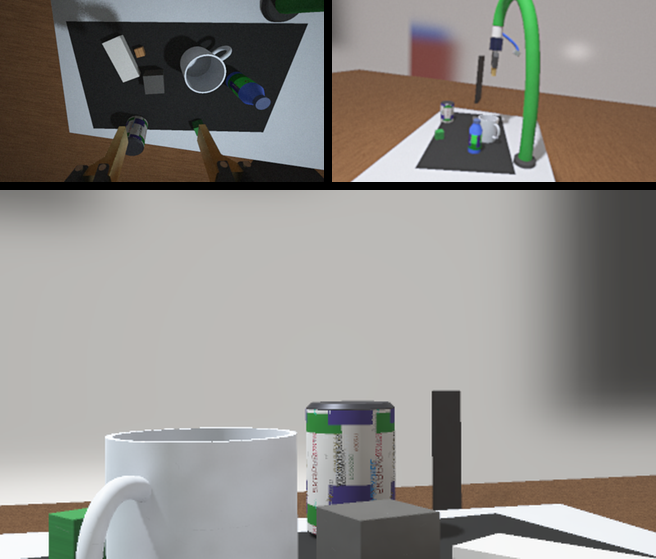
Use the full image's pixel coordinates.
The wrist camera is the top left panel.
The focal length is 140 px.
In this picture, how far from the camera is pixel [118, 46]? Roughly is fine. -> About 364mm from the camera.
Between the block at pixel [122, 58] and pixel [32, 170], which is further from where the shot was taken? -> That would be pixel [32, 170].
Depth to the cube at pixel [154, 81], please. Roughly is fine. -> Depth: 378mm.
The bottle at pixel [247, 90] is how far from the camera? Roughly is fine. -> Close to 329mm.
Estimate the camera's range to the mug at pixel [204, 68]. Roughly is fine. -> The depth is 410mm.
